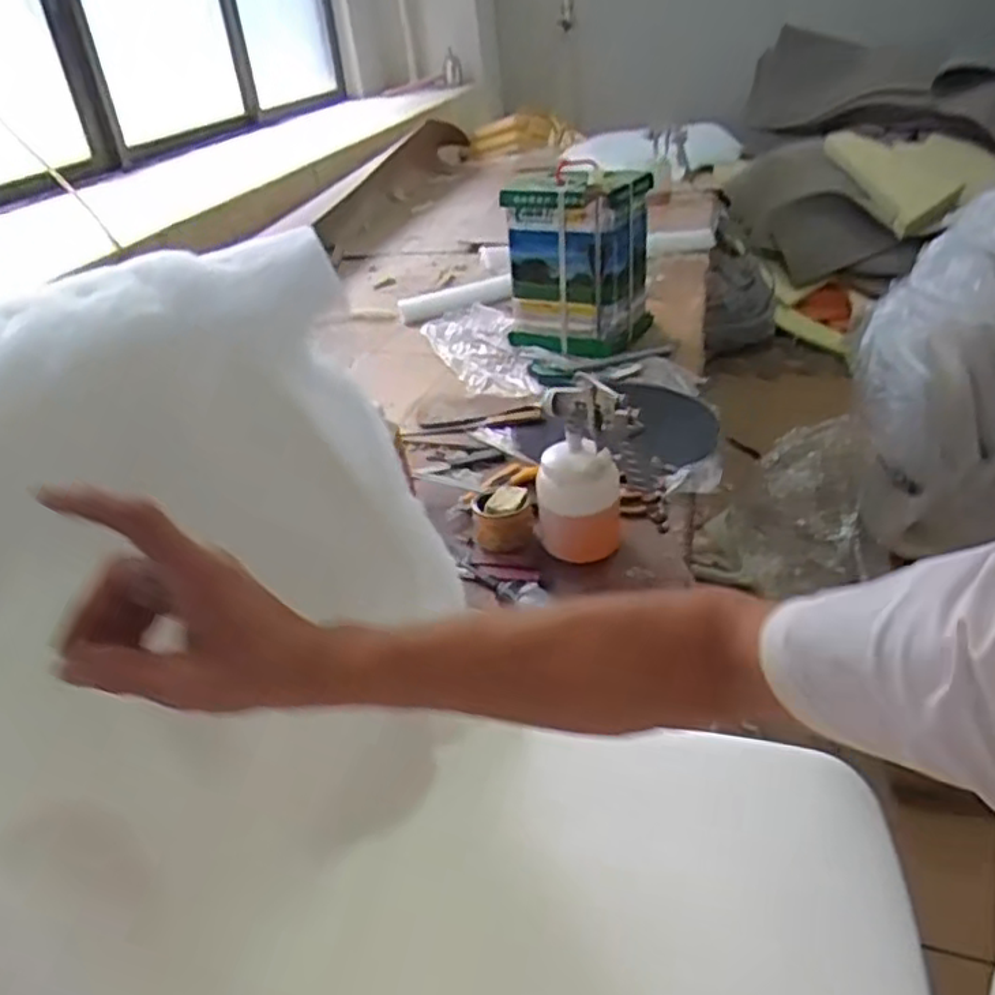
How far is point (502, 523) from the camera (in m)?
1.099
